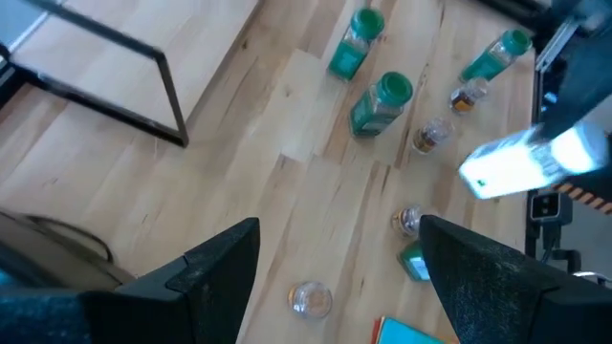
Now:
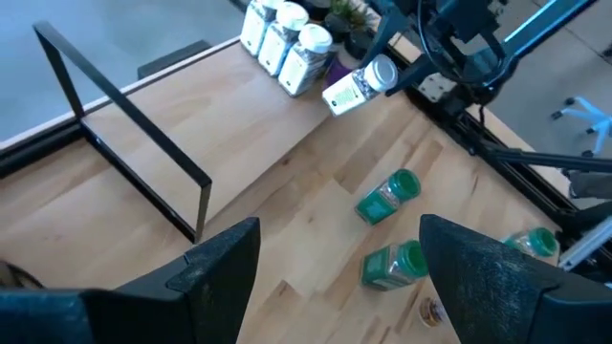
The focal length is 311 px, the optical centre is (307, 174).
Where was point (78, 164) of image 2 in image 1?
[36, 109]
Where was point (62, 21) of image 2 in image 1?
out of view
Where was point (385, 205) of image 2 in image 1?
[356, 53]
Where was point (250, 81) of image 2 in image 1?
out of view
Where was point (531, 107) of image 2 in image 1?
out of view
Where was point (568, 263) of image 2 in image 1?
[544, 63]
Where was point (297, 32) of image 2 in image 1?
out of view
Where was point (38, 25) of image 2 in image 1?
out of view
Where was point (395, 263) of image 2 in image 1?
[377, 99]
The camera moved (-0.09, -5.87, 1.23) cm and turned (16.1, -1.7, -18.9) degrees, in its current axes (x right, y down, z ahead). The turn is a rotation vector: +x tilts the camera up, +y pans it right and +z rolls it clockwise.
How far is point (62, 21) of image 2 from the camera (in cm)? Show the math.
Same point in image 1: out of view, so can't triangulate
Depth by eye ≈ 137.2 cm
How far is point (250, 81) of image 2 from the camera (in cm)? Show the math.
Same point in image 1: out of view, so can't triangulate
Depth by eye ≈ 48.8 cm
